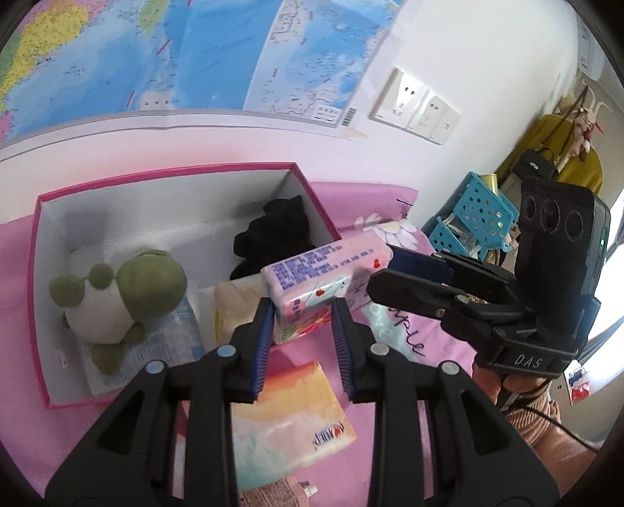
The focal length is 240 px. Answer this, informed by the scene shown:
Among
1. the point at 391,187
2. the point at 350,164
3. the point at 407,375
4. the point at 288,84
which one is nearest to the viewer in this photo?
the point at 407,375

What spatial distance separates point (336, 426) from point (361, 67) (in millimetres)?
357

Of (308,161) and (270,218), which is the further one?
(308,161)

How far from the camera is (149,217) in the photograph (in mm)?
212

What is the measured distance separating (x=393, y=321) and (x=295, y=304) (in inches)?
9.60

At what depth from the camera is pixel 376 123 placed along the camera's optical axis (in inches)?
11.68

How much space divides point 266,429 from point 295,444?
2.7 cm

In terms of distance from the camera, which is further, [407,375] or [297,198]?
[297,198]

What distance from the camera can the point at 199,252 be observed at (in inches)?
9.59

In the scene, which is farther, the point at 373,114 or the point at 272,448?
the point at 373,114

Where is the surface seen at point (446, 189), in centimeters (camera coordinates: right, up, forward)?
(43.4, 17.5, 61.7)

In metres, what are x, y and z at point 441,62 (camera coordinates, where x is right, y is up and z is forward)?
(0.203, 0.271, 0.228)

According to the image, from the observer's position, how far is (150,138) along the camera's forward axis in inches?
6.98

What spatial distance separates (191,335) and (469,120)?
23.90 inches

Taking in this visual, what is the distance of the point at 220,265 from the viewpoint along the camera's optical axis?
0.24 meters

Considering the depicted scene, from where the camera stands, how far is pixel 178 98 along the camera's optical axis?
0.16 m

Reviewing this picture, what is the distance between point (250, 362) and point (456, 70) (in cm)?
45.3

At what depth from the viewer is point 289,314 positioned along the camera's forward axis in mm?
110

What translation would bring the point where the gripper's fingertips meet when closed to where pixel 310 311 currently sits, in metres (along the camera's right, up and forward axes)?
(0.004, 0.001, -0.011)

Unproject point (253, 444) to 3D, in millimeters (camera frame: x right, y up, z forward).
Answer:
(-36, -141, 123)

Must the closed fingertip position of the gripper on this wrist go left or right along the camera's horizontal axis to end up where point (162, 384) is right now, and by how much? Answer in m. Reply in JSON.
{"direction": "left", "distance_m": 0.043}

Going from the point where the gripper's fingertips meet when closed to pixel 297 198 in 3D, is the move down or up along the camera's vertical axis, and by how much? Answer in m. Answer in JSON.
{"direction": "up", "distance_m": 0.086}

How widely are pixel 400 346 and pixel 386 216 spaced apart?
28.3cm

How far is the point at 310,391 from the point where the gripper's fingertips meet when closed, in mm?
90

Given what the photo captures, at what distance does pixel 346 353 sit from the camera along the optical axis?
0.258ft

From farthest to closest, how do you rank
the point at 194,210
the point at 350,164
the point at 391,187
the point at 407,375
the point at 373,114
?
1. the point at 391,187
2. the point at 350,164
3. the point at 373,114
4. the point at 194,210
5. the point at 407,375

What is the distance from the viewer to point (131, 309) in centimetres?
14.3
